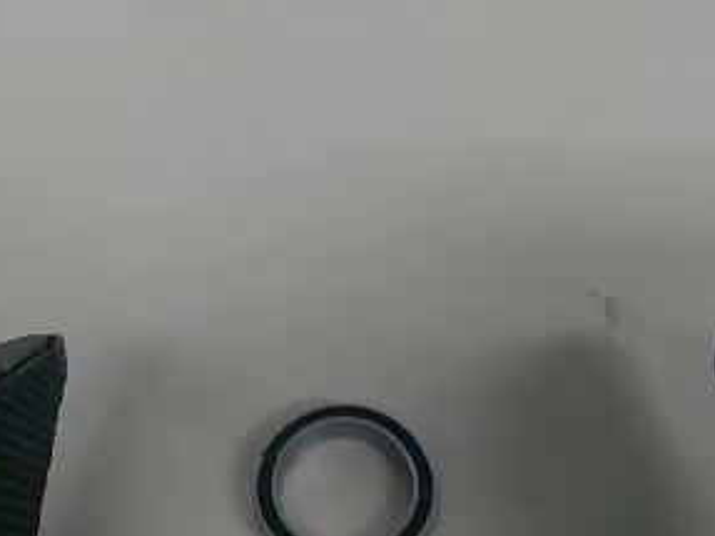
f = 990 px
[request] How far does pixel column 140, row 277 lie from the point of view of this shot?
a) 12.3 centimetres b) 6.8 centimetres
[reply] a
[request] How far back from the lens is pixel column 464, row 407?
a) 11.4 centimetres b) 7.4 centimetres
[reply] a
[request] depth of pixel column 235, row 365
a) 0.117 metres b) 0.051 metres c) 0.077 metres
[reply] a
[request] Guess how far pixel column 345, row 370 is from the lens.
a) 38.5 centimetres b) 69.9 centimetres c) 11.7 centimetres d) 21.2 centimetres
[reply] c
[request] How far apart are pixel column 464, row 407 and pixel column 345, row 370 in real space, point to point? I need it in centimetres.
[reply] 1.4 centimetres
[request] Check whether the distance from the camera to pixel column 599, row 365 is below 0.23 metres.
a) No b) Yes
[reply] b
